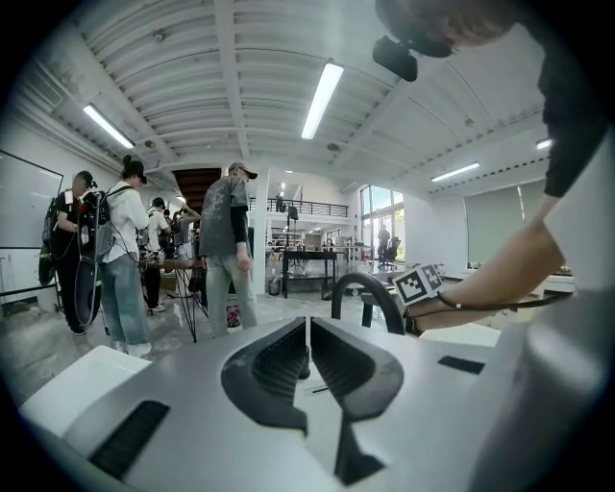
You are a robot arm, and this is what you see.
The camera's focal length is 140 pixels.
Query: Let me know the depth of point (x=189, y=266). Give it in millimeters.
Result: roughly 1038 millimeters
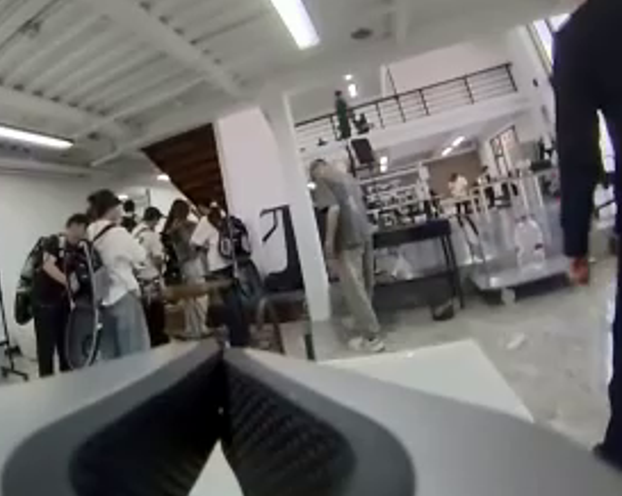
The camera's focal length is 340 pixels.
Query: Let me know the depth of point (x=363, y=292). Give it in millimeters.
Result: roughly 2858 millimeters
